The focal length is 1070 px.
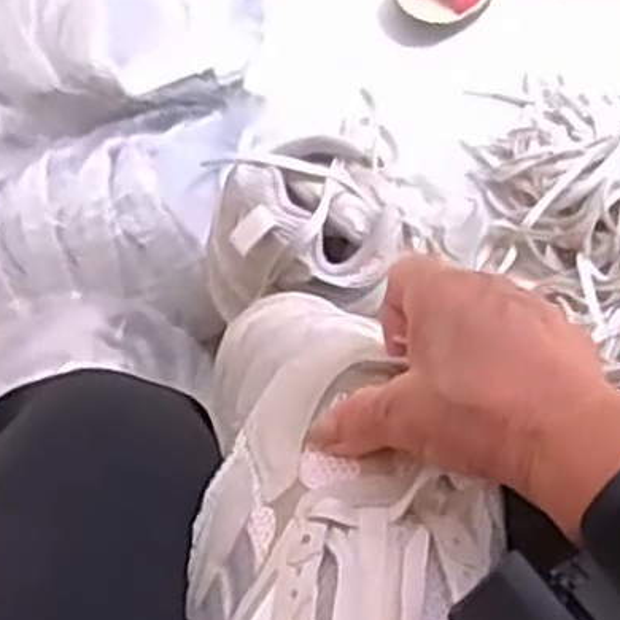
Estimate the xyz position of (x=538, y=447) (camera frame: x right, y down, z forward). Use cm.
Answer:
(6.9, 4.2, 32.5)

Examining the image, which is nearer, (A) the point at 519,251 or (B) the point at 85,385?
(B) the point at 85,385

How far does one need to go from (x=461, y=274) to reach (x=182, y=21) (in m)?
0.536

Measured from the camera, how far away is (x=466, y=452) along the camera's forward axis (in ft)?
1.128

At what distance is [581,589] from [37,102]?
621 millimetres

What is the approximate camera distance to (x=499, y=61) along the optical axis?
1.002 metres

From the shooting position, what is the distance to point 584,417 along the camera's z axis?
12.64 inches

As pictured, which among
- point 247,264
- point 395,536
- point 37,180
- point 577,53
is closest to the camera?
point 395,536

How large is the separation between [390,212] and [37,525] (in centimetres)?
32.4

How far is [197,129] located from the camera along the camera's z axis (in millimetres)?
859

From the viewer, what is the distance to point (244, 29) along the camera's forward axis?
0.856m

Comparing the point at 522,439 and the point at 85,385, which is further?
the point at 85,385

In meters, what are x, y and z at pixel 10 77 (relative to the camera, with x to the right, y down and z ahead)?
(-0.232, -0.180, 0.834)

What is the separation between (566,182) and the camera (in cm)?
89.2

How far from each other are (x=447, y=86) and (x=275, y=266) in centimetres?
41.7

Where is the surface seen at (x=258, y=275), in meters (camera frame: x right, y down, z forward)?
(-0.031, -0.020, 0.646)

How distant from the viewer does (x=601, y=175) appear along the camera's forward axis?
2.885ft

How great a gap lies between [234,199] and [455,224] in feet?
0.598

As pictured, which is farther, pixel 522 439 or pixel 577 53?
pixel 577 53

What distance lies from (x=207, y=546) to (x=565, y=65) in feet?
2.368

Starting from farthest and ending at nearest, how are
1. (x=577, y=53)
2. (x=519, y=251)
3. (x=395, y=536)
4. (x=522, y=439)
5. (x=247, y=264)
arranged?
1. (x=577, y=53)
2. (x=519, y=251)
3. (x=247, y=264)
4. (x=395, y=536)
5. (x=522, y=439)

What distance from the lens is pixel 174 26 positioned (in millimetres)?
843

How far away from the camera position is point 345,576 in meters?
0.358
